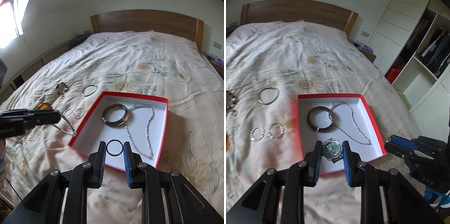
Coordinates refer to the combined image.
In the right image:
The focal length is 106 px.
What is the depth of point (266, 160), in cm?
18.4
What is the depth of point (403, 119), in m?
0.41
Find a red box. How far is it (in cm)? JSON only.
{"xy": [373, 127], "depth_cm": 29.3}
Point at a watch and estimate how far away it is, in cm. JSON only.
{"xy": [332, 150], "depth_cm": 11.3}
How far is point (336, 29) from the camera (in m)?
1.06
